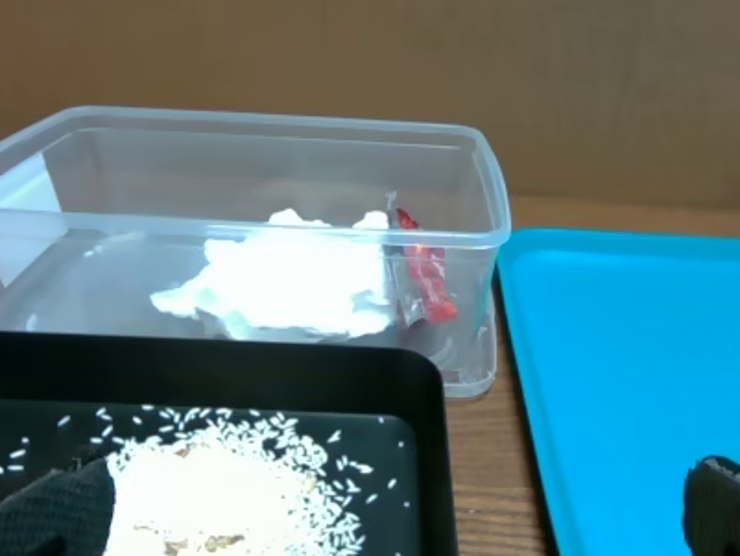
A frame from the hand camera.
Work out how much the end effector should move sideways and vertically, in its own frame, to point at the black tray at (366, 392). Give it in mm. left 19 / down 132
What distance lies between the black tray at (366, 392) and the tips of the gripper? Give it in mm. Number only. 233
